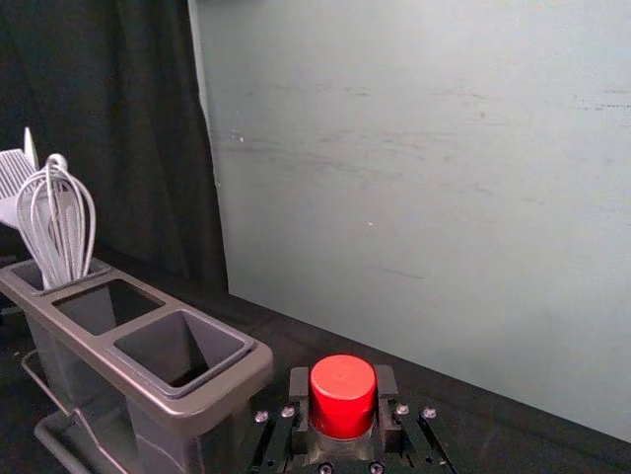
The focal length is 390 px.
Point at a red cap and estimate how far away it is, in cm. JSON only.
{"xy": [342, 380], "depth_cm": 14.7}
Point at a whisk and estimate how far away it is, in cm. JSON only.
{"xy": [53, 199], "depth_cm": 25.9}
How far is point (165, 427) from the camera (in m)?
0.167
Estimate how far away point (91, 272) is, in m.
0.295
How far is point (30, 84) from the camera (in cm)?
70.0
